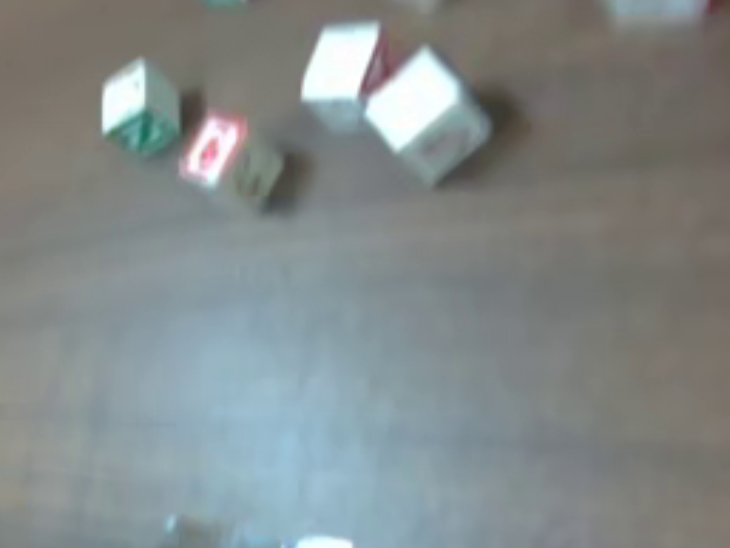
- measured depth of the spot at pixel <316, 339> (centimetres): 37.9
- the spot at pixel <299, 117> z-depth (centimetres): 44.0
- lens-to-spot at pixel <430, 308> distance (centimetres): 35.7
